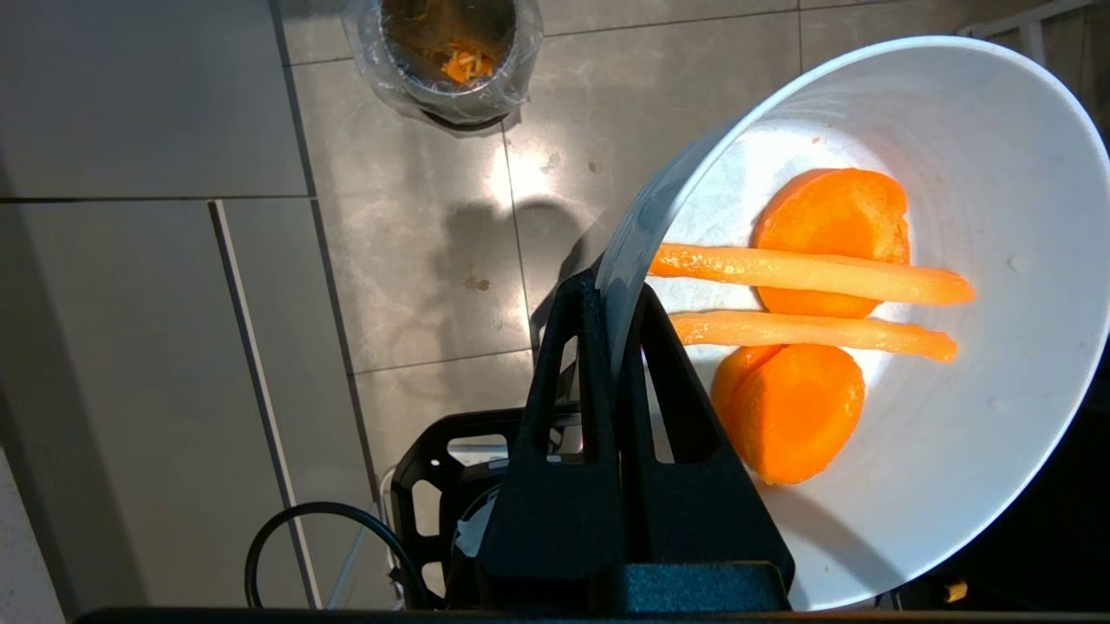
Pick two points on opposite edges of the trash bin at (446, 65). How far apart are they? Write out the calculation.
Physical size ≈ 26.0 cm
Edge pixels: (356, 65), (533, 65)
Apparent size = 533 − 356 = 177 px
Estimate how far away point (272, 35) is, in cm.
91.0
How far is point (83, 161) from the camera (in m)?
0.461
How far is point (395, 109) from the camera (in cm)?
104.7
